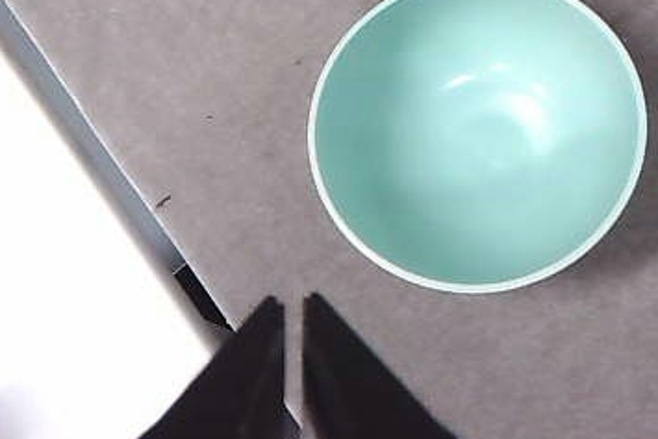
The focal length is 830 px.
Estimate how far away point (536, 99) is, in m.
0.343
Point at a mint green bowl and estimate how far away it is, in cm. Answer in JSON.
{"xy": [479, 117], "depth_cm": 35.4}
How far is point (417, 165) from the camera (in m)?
0.354
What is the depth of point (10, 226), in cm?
41.1
